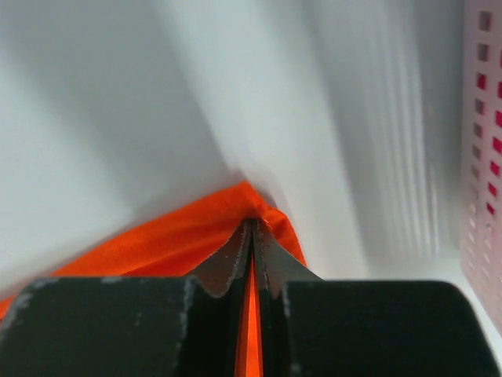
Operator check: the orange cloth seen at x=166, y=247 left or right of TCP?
left

